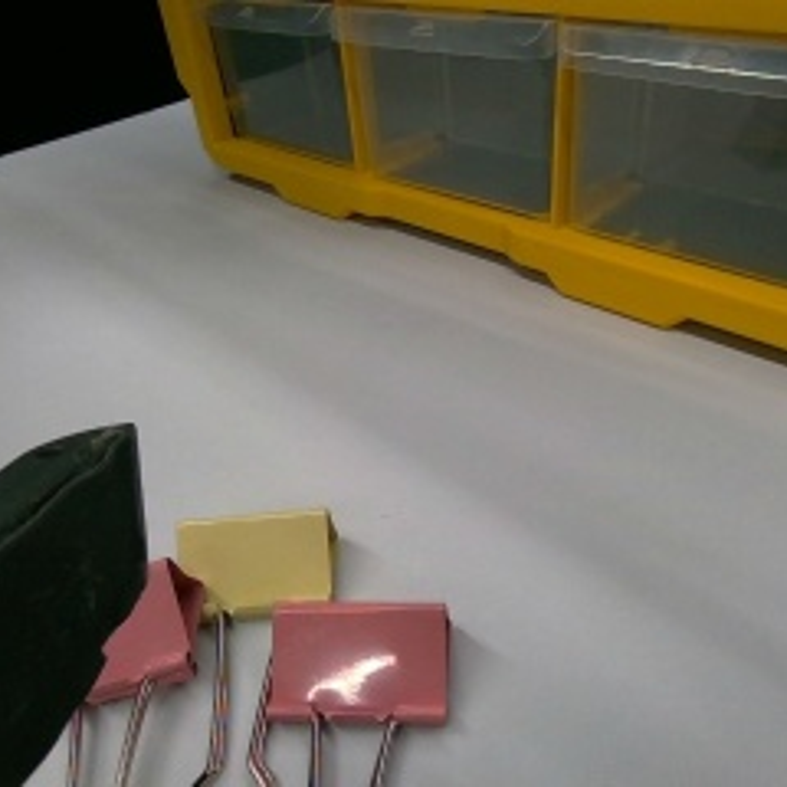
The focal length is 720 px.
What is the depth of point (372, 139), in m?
0.359
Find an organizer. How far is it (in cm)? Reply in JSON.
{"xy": [726, 159], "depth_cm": 24.6}
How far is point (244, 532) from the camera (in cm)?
19.1
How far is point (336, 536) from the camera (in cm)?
20.7
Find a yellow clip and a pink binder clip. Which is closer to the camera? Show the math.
Yellow clip: pixel (257, 555), depth ≈ 19.0 cm
Pink binder clip: pixel (359, 657), depth ≈ 16.6 cm
Compare the depths: 16.6 < 19.0
Answer: pink binder clip
